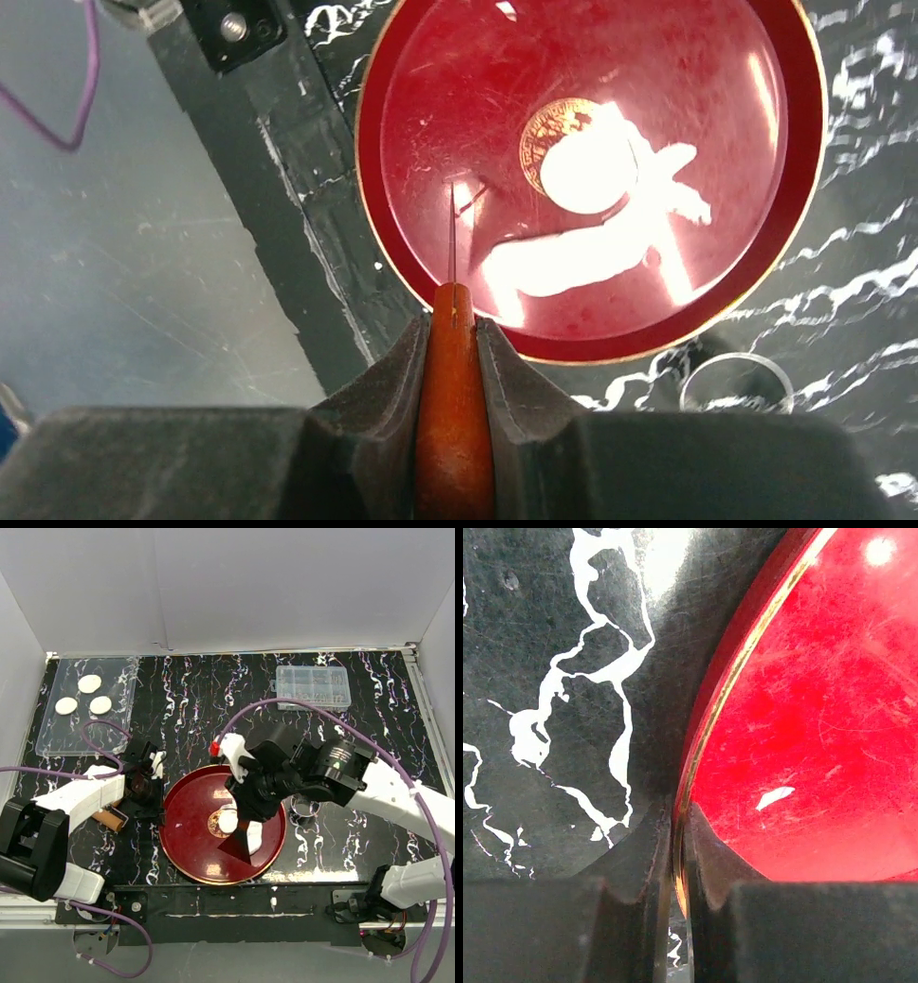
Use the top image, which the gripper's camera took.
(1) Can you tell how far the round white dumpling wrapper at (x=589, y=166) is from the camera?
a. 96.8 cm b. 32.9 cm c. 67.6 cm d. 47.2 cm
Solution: b.
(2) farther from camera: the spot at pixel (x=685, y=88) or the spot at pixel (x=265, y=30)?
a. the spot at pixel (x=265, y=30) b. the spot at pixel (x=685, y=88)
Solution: a.
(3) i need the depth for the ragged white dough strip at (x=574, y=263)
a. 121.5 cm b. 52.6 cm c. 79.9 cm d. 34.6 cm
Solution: d.
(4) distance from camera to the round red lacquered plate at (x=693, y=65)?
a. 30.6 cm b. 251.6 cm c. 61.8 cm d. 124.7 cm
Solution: a.
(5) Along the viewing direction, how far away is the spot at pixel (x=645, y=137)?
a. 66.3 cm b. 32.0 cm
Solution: b.
